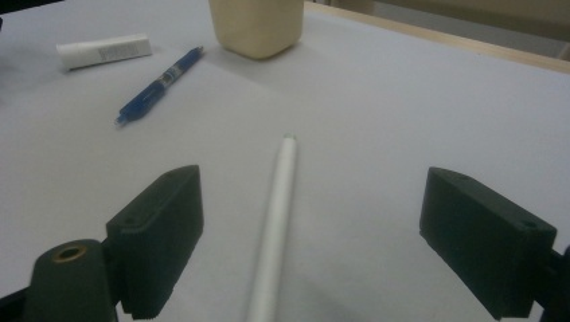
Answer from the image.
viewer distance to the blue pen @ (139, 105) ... 249 millimetres.
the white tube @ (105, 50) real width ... 23 millimetres.
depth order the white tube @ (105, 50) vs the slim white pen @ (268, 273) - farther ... The white tube.
